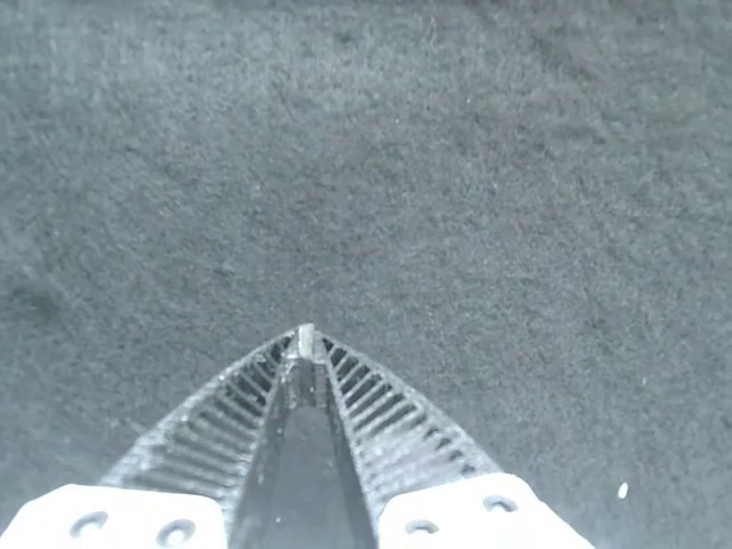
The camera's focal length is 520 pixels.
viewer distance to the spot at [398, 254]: 15 cm.
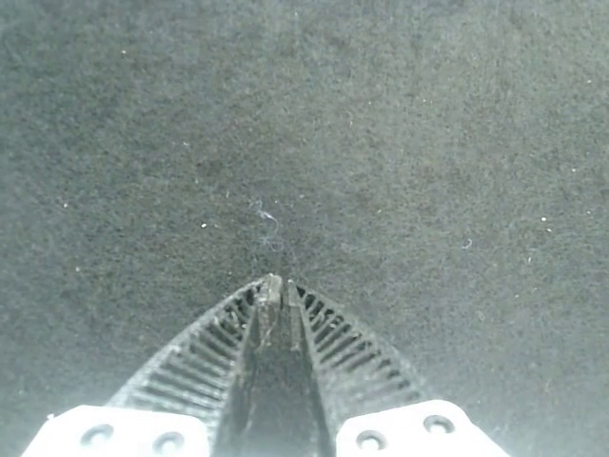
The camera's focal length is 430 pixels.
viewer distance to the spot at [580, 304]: 14 cm.
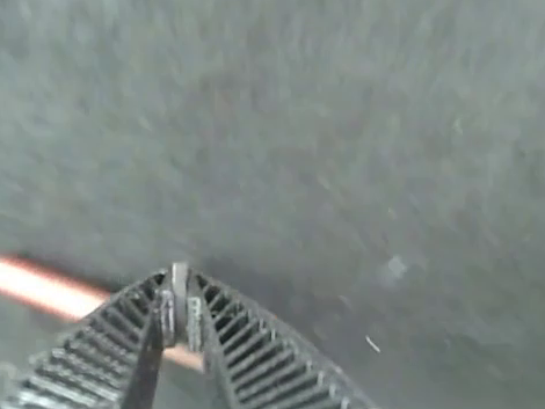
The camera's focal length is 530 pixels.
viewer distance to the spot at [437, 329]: 15 cm.
